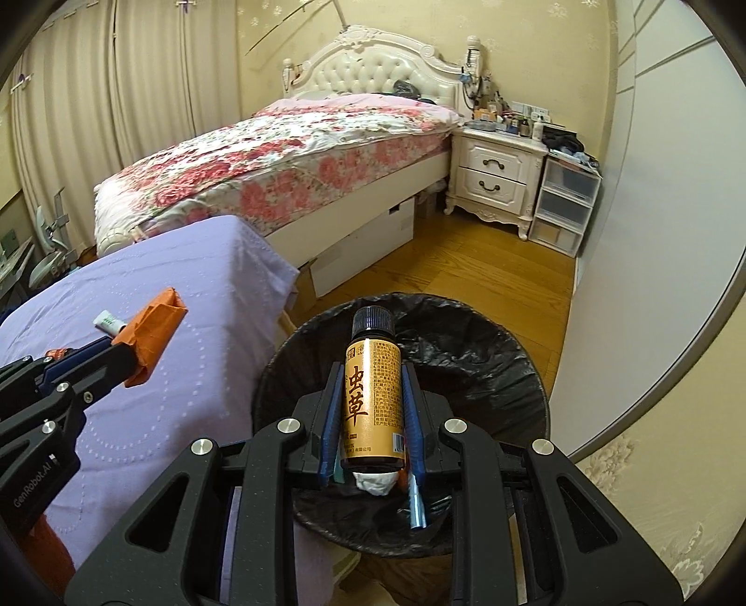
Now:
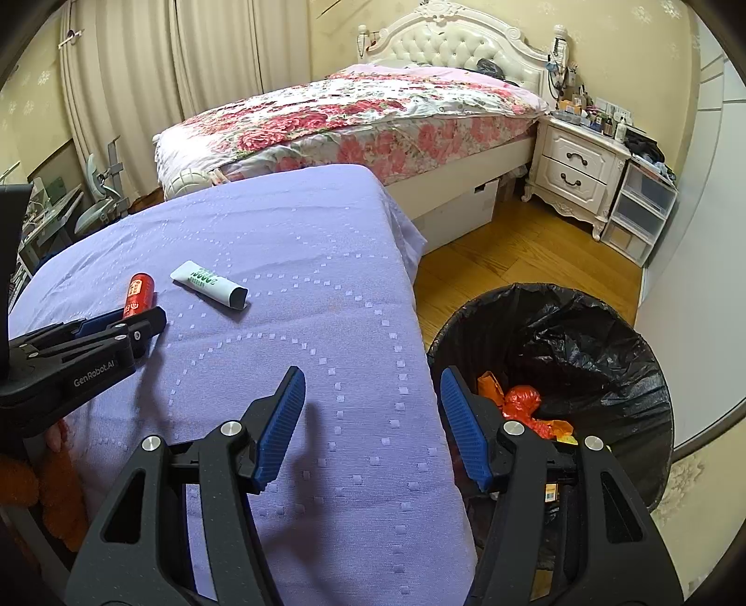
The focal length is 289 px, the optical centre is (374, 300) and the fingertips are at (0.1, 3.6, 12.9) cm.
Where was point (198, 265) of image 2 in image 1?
[109, 312]
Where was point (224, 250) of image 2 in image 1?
[126, 300]
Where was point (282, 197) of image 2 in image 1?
[170, 253]
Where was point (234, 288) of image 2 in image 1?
[121, 327]
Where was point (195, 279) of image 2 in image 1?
[105, 323]
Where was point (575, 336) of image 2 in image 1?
[433, 337]
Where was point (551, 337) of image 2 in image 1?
[404, 341]
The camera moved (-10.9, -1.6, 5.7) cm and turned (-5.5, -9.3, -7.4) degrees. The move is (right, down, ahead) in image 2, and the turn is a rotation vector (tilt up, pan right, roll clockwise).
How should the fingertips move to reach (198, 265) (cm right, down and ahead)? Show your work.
Match in image 1: (109, 312)
Lens distortion: too large to triangulate
Depth ≈ 20.8 cm
Right of the camera ≈ -14.7 cm
Down from the camera ≈ -3.0 cm
From the fingertips = (right, down, depth) − fingertips = (-14.7, -3.0, 20.8) − (0.1, 3.6, 12.9) = (-14.8, -6.6, 7.9) cm
Is that point where the fingertips would close? no
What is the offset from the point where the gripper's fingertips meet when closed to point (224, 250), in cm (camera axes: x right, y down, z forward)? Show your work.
Match in image 1: (126, 300)
Lens distortion: too large to triangulate
Depth ≈ 21.7 cm
Right of the camera ≈ -12.7 cm
Down from the camera ≈ -4.2 cm
From the fingertips = (right, down, depth) − fingertips = (-12.7, -4.2, 21.7) − (0.1, 3.6, 12.9) = (-12.8, -7.8, 8.8) cm
Is that point where the fingertips would close? no
